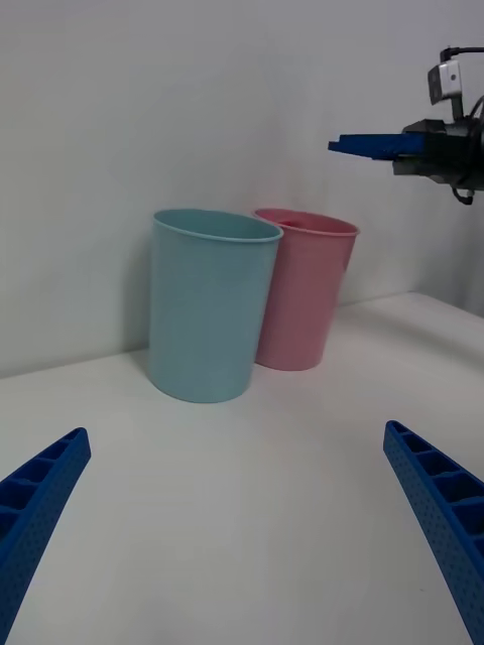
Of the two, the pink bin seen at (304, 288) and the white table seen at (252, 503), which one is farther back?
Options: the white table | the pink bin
the pink bin
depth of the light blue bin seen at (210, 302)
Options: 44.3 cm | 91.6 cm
44.3 cm
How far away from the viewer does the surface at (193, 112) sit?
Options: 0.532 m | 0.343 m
0.532 m
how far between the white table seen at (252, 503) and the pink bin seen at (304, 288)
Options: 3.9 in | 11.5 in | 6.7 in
11.5 in
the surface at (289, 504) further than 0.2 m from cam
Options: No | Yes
Yes
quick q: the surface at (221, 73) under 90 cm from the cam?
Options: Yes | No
Yes
